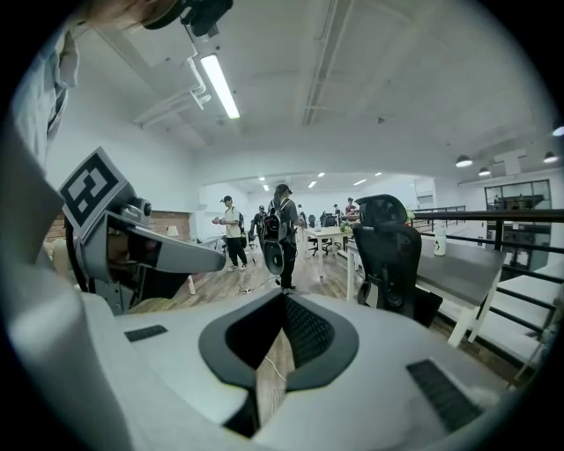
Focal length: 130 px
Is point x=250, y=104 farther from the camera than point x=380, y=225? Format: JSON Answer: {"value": true}
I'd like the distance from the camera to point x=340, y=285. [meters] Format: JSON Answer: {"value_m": 1.79}
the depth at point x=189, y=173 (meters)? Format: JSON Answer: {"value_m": 2.66}
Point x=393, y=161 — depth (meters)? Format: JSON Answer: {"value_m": 2.71}
